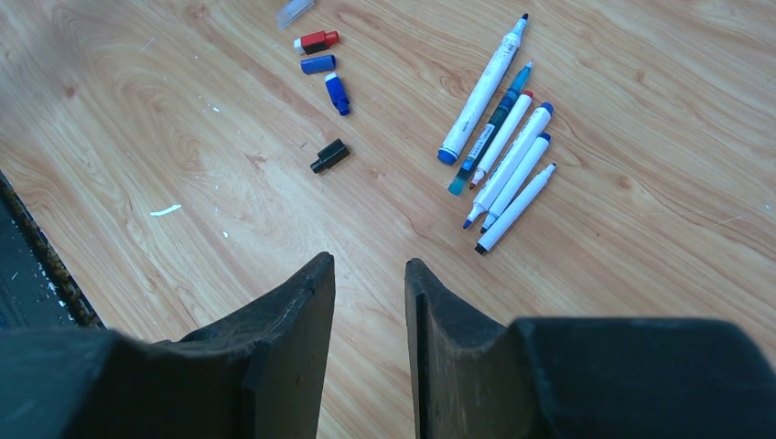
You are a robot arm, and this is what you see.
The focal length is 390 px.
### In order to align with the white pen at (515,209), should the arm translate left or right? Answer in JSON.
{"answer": "right"}

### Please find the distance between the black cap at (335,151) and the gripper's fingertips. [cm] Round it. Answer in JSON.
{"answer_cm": 19}

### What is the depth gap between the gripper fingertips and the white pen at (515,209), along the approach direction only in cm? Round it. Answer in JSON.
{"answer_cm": 10}

